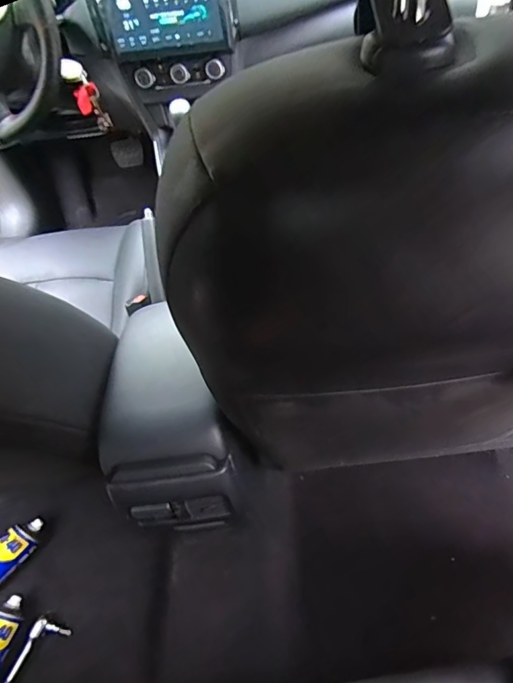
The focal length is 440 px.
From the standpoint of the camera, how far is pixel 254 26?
0.991 meters

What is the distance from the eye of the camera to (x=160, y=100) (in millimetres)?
1072

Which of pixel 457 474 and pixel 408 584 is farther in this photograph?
pixel 457 474

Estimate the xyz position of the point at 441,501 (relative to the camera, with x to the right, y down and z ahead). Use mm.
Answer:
(385, 335, 844)

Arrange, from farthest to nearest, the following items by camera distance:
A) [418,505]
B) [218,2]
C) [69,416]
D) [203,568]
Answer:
[218,2]
[418,505]
[203,568]
[69,416]

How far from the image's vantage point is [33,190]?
1.553 metres

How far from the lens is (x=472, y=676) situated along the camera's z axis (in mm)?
446

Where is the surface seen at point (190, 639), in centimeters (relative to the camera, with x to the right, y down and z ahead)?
(-10.5, 49.3, 70.2)

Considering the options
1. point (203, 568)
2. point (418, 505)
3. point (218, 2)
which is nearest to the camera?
point (203, 568)

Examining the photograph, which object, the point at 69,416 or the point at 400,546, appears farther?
the point at 400,546

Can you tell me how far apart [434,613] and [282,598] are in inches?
11.25

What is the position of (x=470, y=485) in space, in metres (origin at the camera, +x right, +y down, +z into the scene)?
(0.447, 0.303, 0.842)

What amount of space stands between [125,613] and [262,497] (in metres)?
0.325

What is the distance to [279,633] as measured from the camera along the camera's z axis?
70.7cm

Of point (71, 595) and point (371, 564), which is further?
point (71, 595)

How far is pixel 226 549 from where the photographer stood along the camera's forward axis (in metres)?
0.772

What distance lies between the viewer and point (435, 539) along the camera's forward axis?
81.2cm

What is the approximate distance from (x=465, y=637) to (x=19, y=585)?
0.875 m

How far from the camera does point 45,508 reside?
3.271 feet

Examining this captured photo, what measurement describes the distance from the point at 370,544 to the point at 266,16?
1105 mm

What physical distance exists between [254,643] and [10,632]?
480mm

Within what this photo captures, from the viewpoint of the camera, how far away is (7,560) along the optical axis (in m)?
0.923

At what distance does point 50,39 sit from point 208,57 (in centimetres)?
29.7
